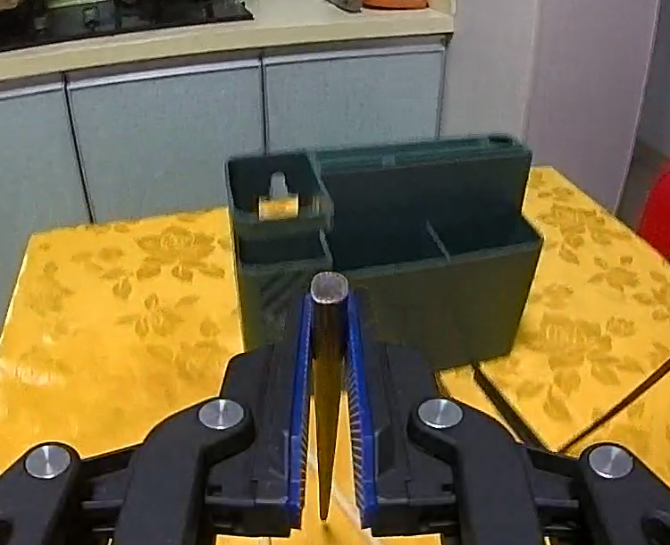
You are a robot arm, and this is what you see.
Comparing pixel 27,198 and pixel 514,268, the smaller distance from the camera belongs to pixel 514,268.
Pixel 27,198 lies at a distance from pixel 79,209 of about 11.0 cm.
Pixel 96,156 sits 95.5 cm from the camera.
The distance from the camera to pixel 268,3 is 110.6 cm.
